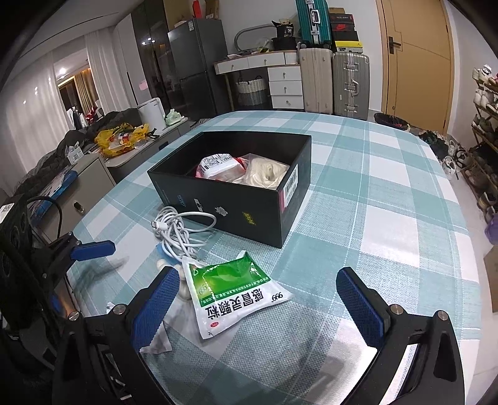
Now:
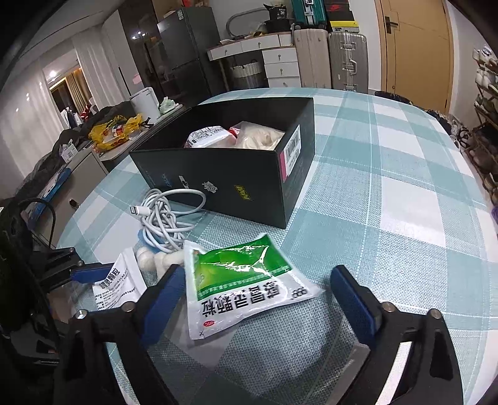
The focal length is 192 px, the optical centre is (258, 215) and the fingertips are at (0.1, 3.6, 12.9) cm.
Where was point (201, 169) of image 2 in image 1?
[215, 197]
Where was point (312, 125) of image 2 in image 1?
[310, 157]
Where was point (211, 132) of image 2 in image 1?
[221, 160]
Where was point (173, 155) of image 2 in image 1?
[190, 182]
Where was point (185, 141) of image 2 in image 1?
[197, 165]
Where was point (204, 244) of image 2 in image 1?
[214, 257]
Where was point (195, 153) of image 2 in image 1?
[210, 184]
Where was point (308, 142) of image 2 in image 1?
[305, 174]
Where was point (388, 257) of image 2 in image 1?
[365, 274]
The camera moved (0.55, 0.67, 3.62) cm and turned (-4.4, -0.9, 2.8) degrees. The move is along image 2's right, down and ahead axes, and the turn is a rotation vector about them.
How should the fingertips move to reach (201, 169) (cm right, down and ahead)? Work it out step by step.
In image 1: (215, 197)
Lens distortion: too large to triangulate
Depth ≈ 14.4 cm
Right of the camera ≈ -4.5 cm
Down from the camera ≈ -3.6 cm
From the fingertips = (right, down, depth) - fingertips = (-4.5, -3.6, 14.4) - (0.1, 3.6, 12.9) = (-4.6, -7.2, 1.5) cm
Between the fingers? no
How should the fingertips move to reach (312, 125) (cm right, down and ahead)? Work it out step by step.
In image 1: (310, 157)
Lens distortion: too large to triangulate
Depth ≈ 18.4 cm
Right of the camera ≈ 5.9 cm
Down from the camera ≈ -9.8 cm
From the fingertips = (right, down, depth) - fingertips = (5.9, -9.8, 18.4) - (0.1, 3.6, 12.9) = (5.8, -13.4, 5.5) cm
Between the fingers? no
